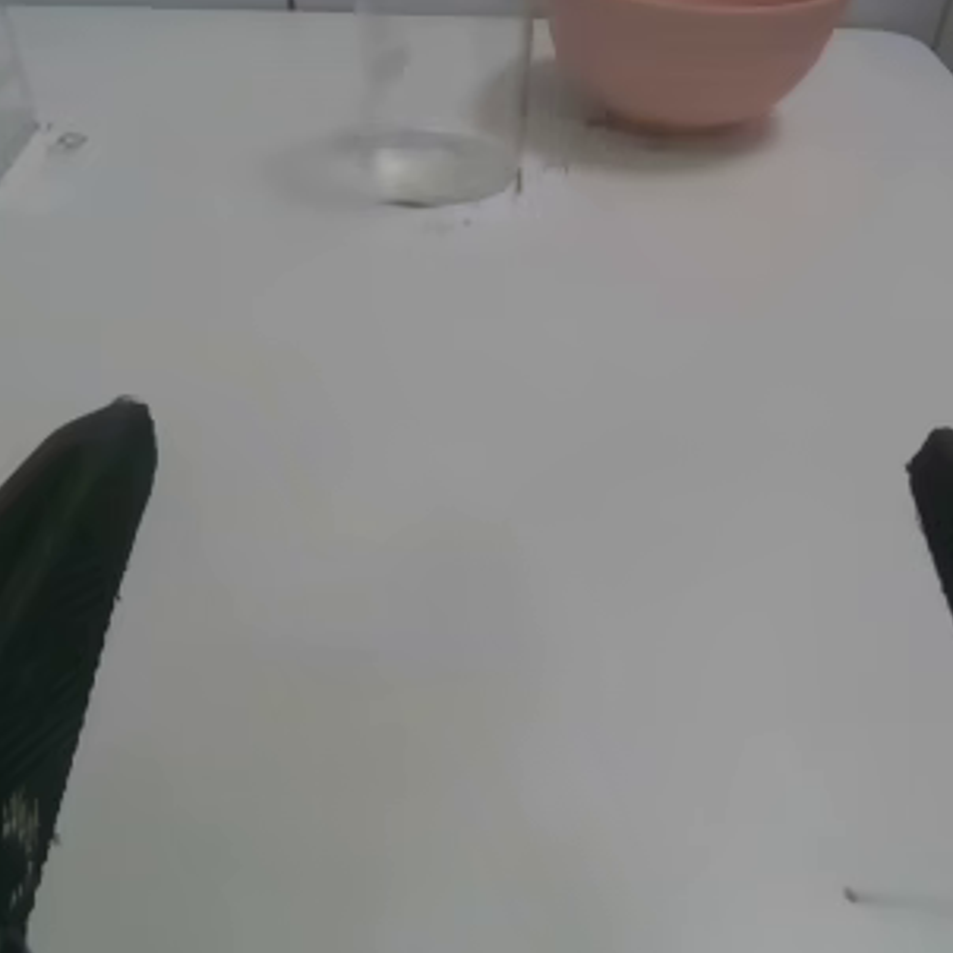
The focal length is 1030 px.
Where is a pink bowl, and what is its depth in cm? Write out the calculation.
Pixel: (648, 20)
Edge pixels: (553, 23), (837, 23)
Size in the image = 837 - 553 = 284 px
Physical size ≈ 12.5 cm
Distance from the camera = focal length * physical size / size in the image = 1030 * 12.5 / 284 = 45.3 cm
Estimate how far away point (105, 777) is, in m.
0.24
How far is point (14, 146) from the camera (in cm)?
48.1
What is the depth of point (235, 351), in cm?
36.8
